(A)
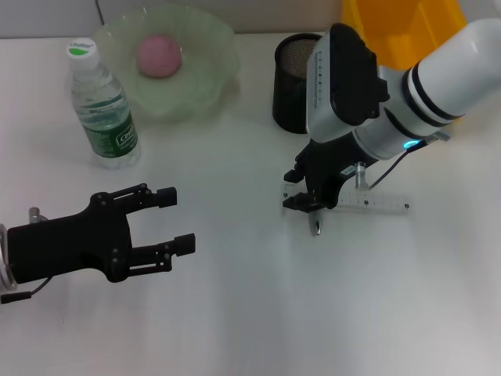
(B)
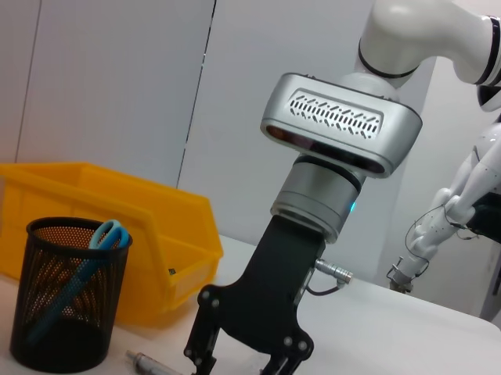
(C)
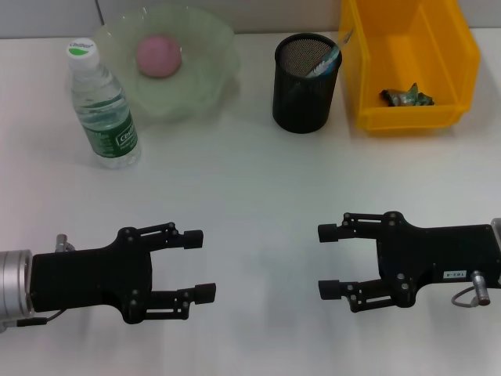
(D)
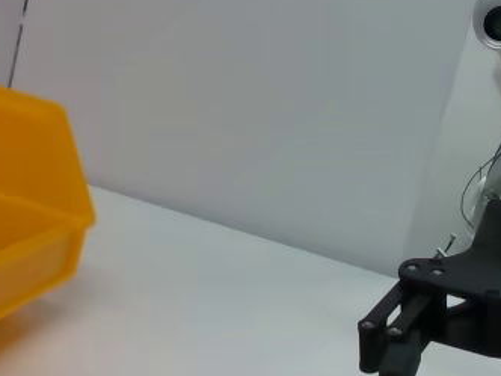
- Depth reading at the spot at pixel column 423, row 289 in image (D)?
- 15.8in
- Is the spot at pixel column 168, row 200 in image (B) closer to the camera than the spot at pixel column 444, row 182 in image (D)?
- Yes
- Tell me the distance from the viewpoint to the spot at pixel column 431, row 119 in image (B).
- 98.1in
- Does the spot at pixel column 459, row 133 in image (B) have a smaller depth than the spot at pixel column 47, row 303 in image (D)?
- No
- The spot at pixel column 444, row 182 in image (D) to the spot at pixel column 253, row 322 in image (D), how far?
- 83.0in
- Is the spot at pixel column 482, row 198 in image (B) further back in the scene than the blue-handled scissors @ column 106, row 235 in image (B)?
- Yes
